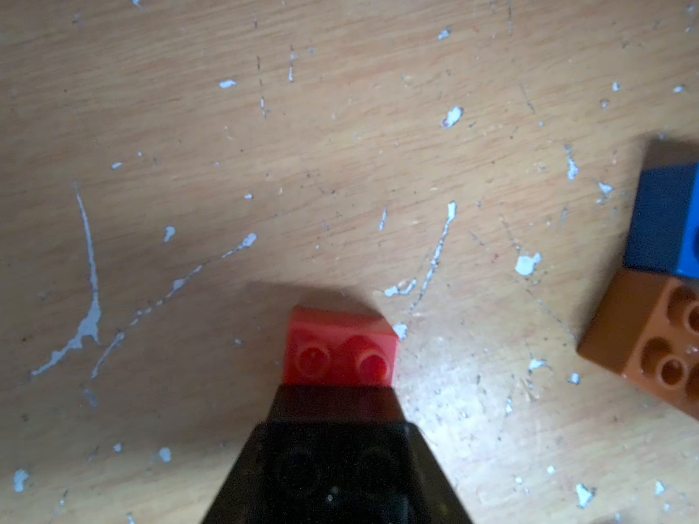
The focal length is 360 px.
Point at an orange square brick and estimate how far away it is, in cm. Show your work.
Position in the image: (661, 335)
Opposite edges: (645, 390), (698, 294)
Apparent size = √((698 − 645)² + (390 − 294)²) = 110 px
Real size ≈ 3.0 cm
Depth = focal length × real size / apparent size = 360 × 3.0 / 110 = 9.8 cm
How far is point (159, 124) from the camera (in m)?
0.11
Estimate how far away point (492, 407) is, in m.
0.12
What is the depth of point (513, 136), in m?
0.12
